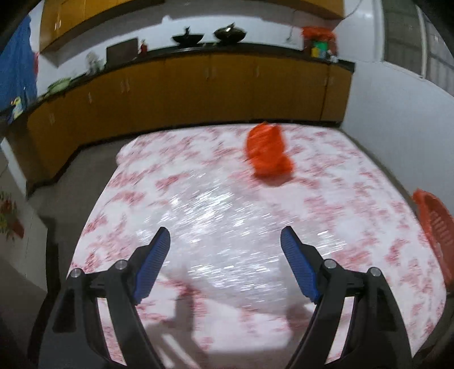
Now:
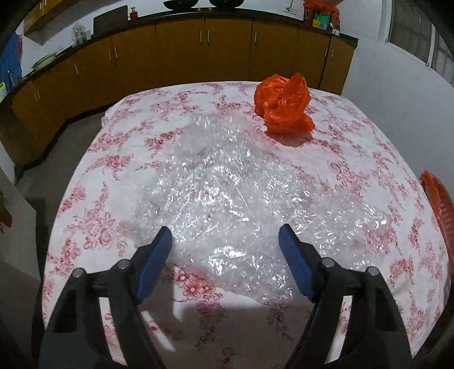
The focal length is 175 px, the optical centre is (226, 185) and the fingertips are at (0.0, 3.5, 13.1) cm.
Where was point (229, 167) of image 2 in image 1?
[219, 206]
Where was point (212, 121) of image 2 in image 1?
[209, 167]
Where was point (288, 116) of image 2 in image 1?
[270, 161]
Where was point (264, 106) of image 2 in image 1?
[250, 153]
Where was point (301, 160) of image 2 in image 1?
[277, 198]
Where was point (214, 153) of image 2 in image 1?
[208, 196]
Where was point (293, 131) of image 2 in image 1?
[274, 173]
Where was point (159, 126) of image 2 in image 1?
[167, 169]
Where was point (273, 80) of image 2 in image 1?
[259, 129]
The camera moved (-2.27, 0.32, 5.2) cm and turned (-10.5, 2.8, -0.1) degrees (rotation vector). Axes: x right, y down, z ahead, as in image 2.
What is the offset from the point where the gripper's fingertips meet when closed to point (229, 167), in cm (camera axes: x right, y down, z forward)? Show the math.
Match in image 1: (219, 206)
Lens distortion: small
With the camera's turn undone = (219, 206) rotated by (10.5, -2.8, 0.1) degrees = (210, 174)
Parallax in x = 210 - 229 = -19 px
Pixels from centre = 210 - 226 = -16 px
Depth = (focal length * move right - pixels from centre * move ahead) / parallax = (175 * (-2.27) - (-16) * 5.2) / (-19) = (-397.25 - (-83.2)) / (-19) = -314.05 / (-19) = 16.5 cm
Right of the camera = (x - centre x) * depth / focal length = (229 - 226) * 16.5 / 175 = 0.3 cm
Down from the camera = (y - centre y) * depth / focal length = (167 - 185) * 16.5 / 175 = -1.7 cm
Offset = (right, down, depth) - fingertips = (0.3, -1.7, 16.5) - (0.0, 3.5, 13.1) = (0.3, -5.2, 3.4) cm
Would the fingertips close on that exact spot? no
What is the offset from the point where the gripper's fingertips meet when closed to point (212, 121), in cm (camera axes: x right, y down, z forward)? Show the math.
Match in image 1: (209, 167)
Lens distortion: small
With the camera's turn undone = (209, 167) rotated by (10.5, -2.8, 0.1) degrees = (200, 133)
Parallax in x = 200 - 212 = -12 px
Pixels from centre = 200 - 226 = -26 px
Depth = (focal length * move right - pixels from centre * move ahead) / parallax = (175 * (-2.27) - (-26) * 5.2) / (-12) = (-397.25 - (-135.2)) / (-12) = -262.05 / (-12) = 21.8 cm
Right of the camera: about -1.8 cm
Down from the camera: about -8.4 cm
Offset = (right, down, depth) - fingertips = (-1.8, -8.4, 21.8) - (0.0, 3.5, 13.1) = (-1.8, -11.9, 8.7) cm
Would the fingertips close on that exact spot? no
